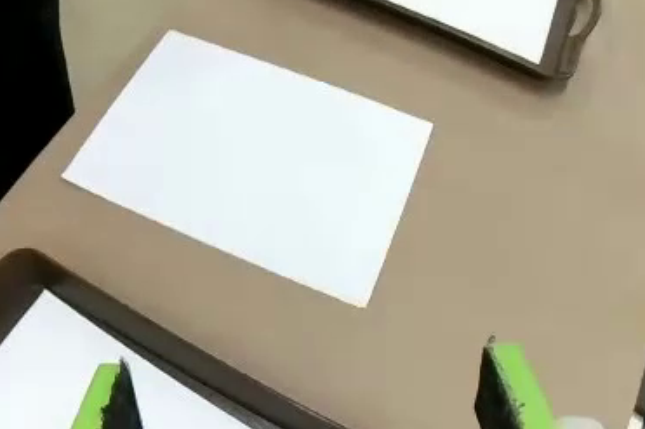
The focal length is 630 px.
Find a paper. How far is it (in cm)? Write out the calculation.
Location: (280, 169)
Edge pixels: (113, 102), (399, 216)
Apparent span = sqrt((399 - 113)^2 + (216 - 102)^2) = 308 px
Real span ≈ 30.1 cm
Distance = focal length * real span / apparent span = 630 * 30.1 / 308 = 61.6 cm
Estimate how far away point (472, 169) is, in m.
0.59
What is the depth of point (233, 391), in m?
0.46
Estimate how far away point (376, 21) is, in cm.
69.0
